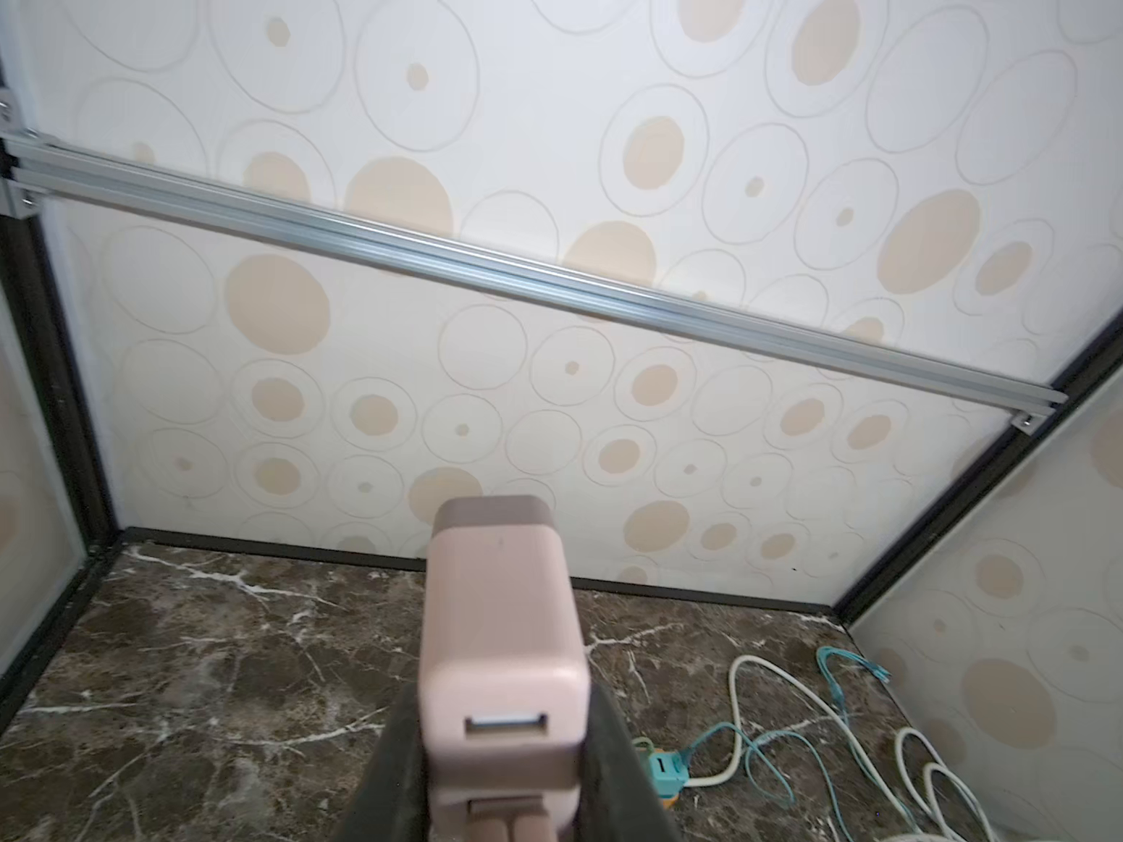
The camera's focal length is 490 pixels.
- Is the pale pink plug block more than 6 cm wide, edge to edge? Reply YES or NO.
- NO
